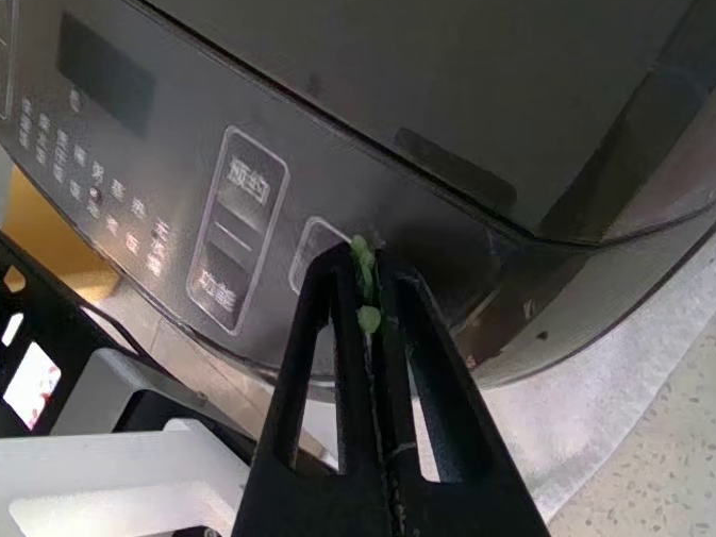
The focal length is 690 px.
<question>How far does the spot at (153,518) lie from the point of view of this shot, in cm? Round it. Return JSON.</question>
<answer>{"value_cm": 36}</answer>
<question>Which is nearer to the camera, would you say: the spot at (675,7) or the spot at (14,323)? Return JSON.</question>
<answer>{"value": "spot at (675,7)"}</answer>
<question>Report the depth value at the spot at (230,177). (Unit: cm) Round it. Return JSON.</question>
<answer>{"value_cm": 15}</answer>
<question>What's the range from the camera to the spot at (525,331), in cm? Round it. Return JSON.</question>
<answer>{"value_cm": 13}</answer>
<question>Work out how far the spot at (676,315) is from the camera's viewpoint. (Unit: cm) Round it. Return JSON.</question>
<answer>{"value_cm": 29}</answer>
<question>What depth does the camera see the spot at (554,242) at, in cm? Round it. Return JSON.</question>
<answer>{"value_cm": 11}</answer>
<question>Find the real distance, not the image one, between the spot at (675,7) and the spot at (153,518). (Unit: cm) Round it. Return JSON.</question>
<answer>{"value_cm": 35}</answer>
